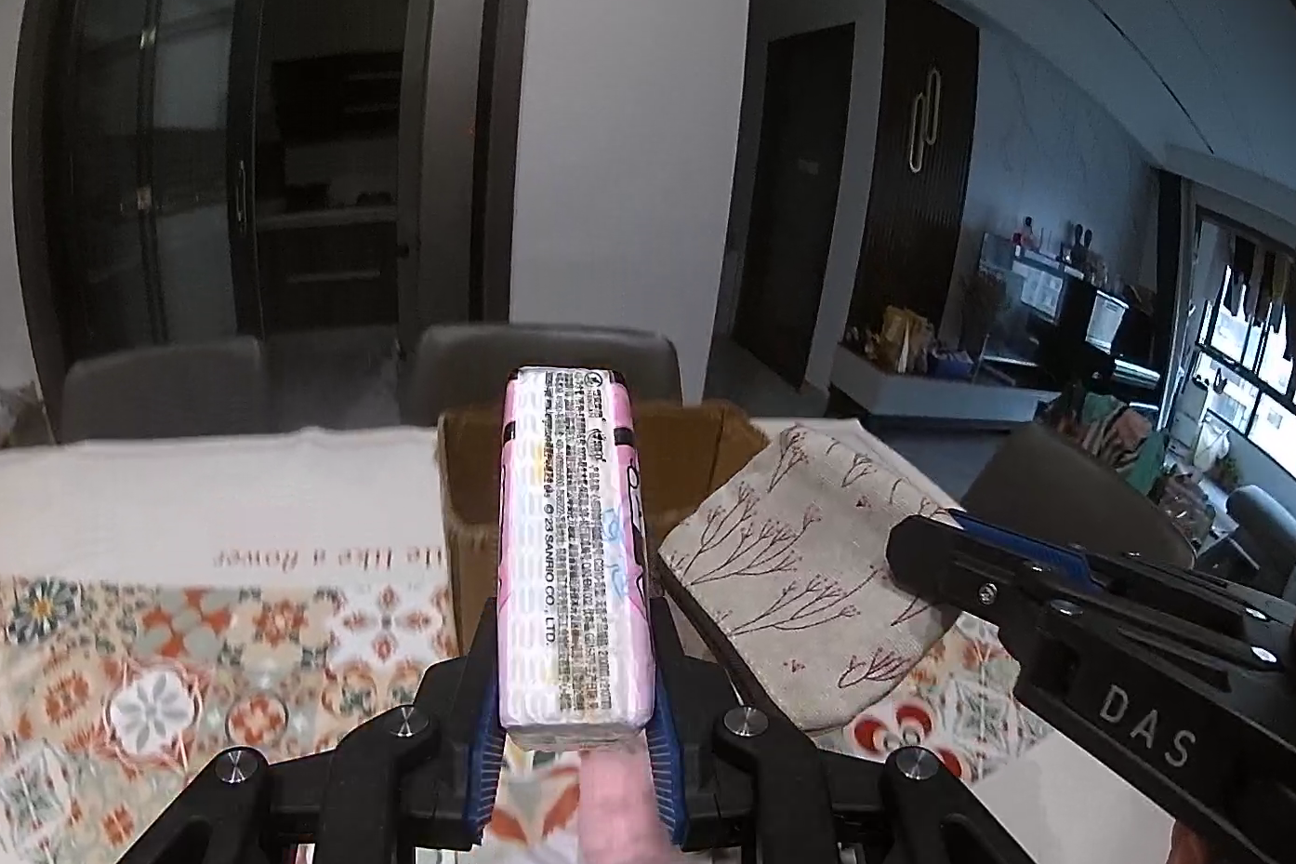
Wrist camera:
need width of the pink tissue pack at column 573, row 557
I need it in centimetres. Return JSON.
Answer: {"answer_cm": 2.4}
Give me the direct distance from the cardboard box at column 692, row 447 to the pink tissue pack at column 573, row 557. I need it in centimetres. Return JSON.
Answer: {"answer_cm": 38.8}
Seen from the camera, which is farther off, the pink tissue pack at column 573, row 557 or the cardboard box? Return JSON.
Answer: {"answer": "cardboard box"}
